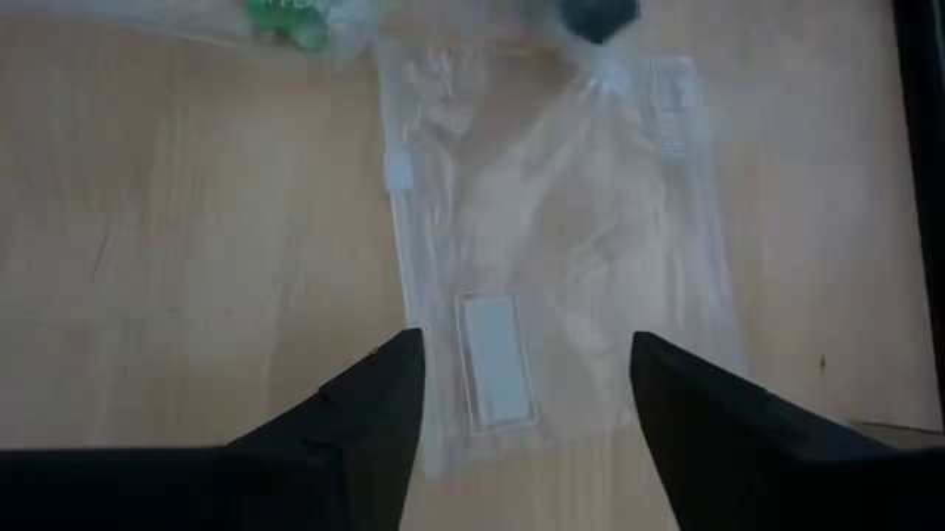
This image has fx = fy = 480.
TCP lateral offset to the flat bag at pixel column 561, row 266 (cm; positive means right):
2.4
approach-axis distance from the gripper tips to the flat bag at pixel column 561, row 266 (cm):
8.8
